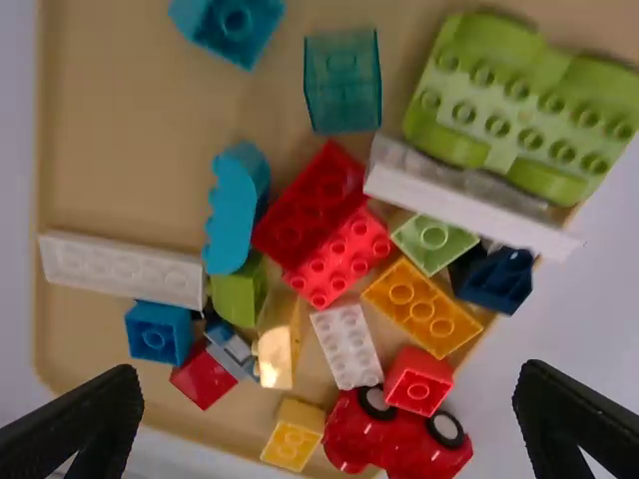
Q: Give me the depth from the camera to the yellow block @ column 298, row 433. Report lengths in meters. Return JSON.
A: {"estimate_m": 0.27}
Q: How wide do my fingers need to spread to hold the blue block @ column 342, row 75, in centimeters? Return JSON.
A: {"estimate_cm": 3}
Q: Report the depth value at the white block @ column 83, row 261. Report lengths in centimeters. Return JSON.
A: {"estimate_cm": 23}
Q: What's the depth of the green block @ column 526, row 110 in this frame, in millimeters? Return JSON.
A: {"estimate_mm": 162}
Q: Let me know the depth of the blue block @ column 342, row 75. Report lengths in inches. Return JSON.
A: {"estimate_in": 7}
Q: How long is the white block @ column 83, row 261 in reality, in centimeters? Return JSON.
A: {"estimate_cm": 10}
